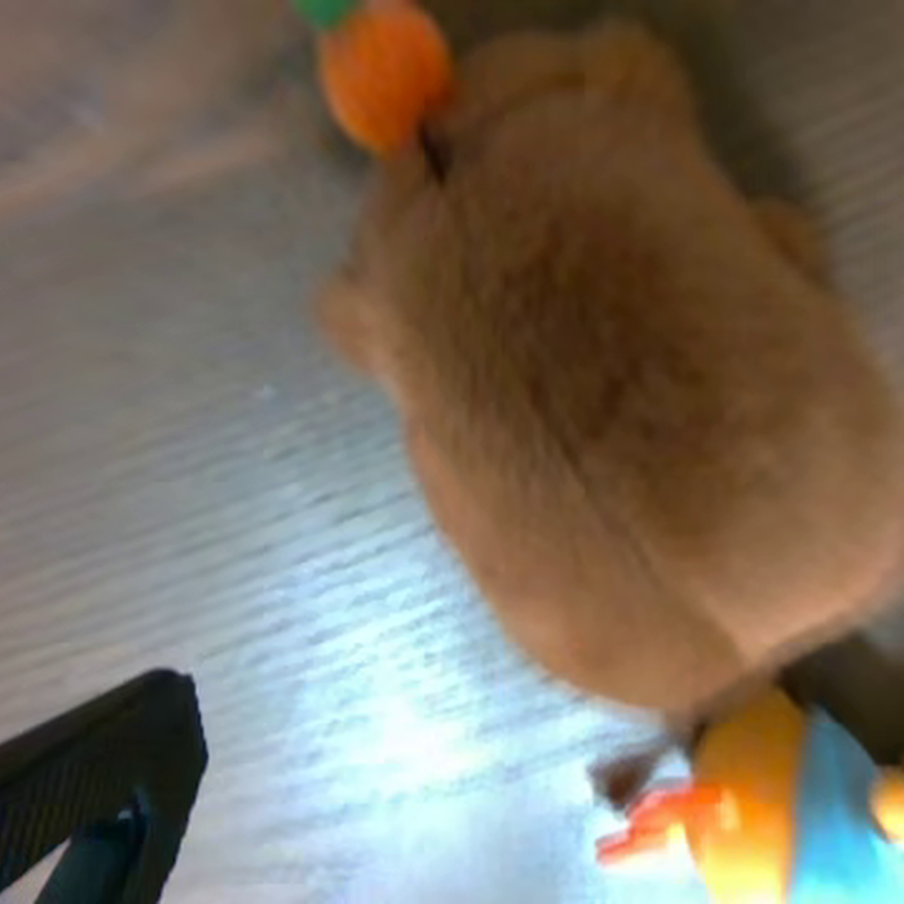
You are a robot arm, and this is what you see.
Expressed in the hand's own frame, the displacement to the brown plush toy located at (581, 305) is 0.0 cm to the right, 4.3 cm up and 3.5 cm forward.
